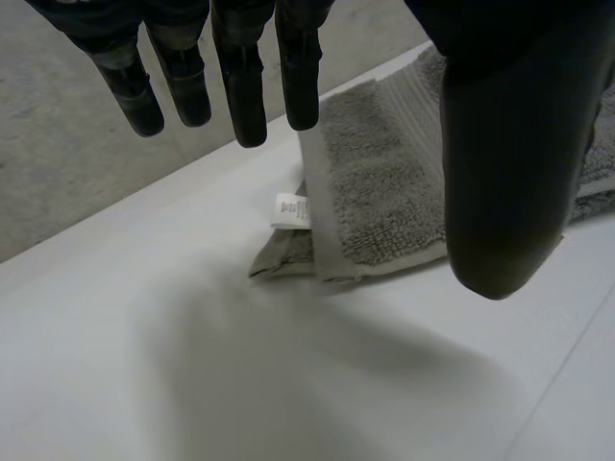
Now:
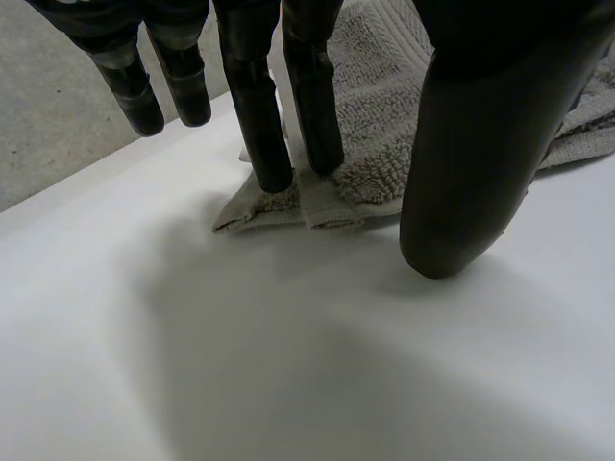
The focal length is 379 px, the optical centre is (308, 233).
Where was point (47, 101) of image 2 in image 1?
[101, 138]
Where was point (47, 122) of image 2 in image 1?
[100, 156]
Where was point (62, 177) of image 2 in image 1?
[109, 204]
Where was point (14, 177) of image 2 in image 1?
[69, 203]
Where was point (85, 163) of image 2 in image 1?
[128, 192]
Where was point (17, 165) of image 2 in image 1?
[72, 193]
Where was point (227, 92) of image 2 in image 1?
hidden
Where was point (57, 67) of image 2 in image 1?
[111, 110]
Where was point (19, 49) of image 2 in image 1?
[83, 96]
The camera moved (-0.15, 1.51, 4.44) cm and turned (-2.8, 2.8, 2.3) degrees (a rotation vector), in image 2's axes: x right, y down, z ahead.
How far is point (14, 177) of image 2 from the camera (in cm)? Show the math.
Same point in image 1: (69, 203)
Lens distortion: small
Corrected for the turn = (69, 203) rotated by (2.8, -2.8, -2.3) degrees = (40, 193)
Parallax in x = 40 - 14 = 26 px
Pixels from centre = 40 - 308 = -268 px
Depth = (focal length × move right - pixels from centre × move ahead) / parallax = (379 × (-0.15) - (-268) × 4.44) / 26 = (-56.85 - (-1189.92)) / 26 = 1133.07 / 26 = 43.6 cm
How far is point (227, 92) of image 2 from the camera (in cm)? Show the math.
Same point in image 1: hidden, so can't triangulate
Depth ≈ 56.0 cm
